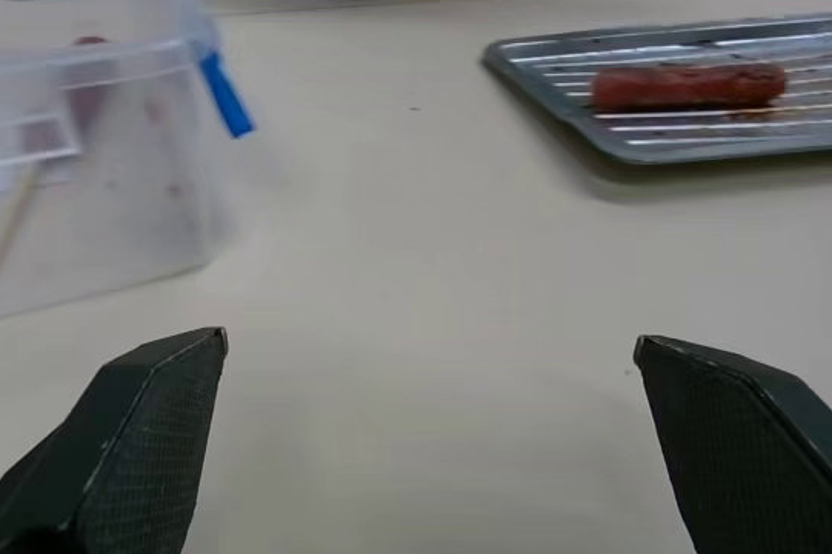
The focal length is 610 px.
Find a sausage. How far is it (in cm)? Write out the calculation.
Position in the image: (689, 86)
Edge pixels: (590, 90), (784, 84)
Size in pixels = sqrt((784 - 590)^2 + (90 - 84)^2) = 194 px
Physical size: about 8.2 cm
Depth = focal length * physical size / size in pixels = 610 * 8.2 / 194 = 25.8 cm
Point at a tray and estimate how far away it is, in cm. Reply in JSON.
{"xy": [545, 68], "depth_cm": 29.5}
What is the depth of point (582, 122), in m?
0.239
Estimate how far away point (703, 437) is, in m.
0.080
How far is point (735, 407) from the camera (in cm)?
7.4
